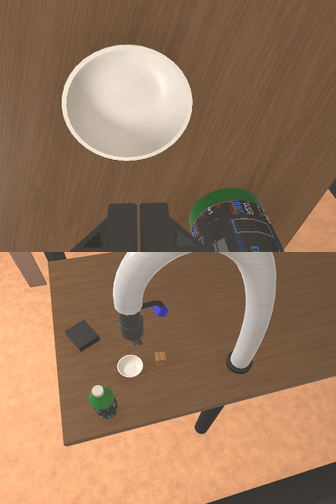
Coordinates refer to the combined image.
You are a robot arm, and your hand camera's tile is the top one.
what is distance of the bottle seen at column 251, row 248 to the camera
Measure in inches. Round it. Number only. 10
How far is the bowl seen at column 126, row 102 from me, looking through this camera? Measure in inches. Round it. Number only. 10
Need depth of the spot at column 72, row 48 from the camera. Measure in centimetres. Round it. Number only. 23
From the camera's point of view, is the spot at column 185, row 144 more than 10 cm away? Yep.
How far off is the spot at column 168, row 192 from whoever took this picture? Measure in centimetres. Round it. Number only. 30
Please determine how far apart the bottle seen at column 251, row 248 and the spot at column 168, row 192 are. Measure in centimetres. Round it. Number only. 8
